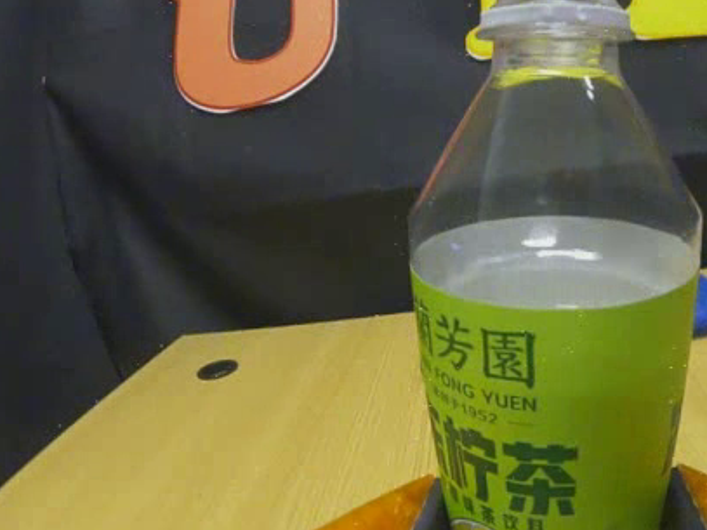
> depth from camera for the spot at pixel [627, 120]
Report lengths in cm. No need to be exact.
~9 centimeters
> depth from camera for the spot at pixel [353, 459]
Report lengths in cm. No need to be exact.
~41 centimeters
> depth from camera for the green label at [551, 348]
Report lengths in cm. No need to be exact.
~9 centimeters
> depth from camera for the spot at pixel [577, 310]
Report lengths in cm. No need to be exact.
~9 centimeters
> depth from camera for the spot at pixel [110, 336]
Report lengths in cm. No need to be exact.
~87 centimeters
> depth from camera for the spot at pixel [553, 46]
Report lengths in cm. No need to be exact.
~9 centimeters
